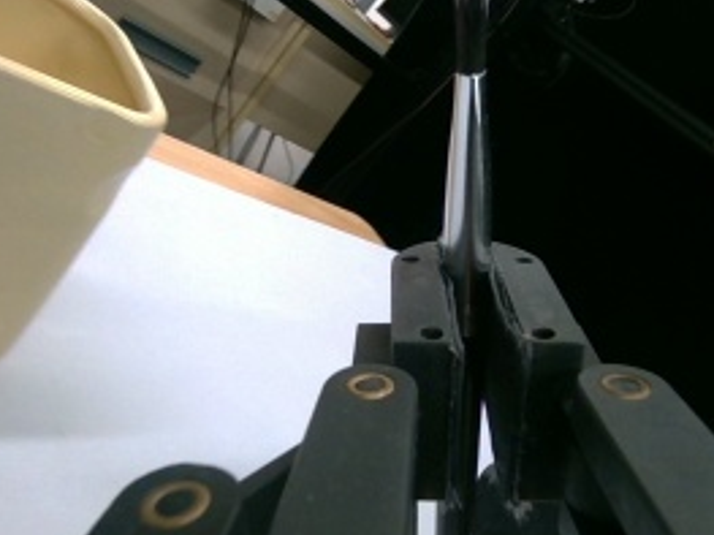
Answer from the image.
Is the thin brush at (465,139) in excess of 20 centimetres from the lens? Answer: nope
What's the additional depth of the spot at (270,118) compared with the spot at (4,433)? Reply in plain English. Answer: The depth offset of the spot at (270,118) relative to the spot at (4,433) is 153 centimetres.
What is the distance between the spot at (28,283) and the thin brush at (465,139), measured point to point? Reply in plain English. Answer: The distance of the spot at (28,283) from the thin brush at (465,139) is about 14 centimetres.
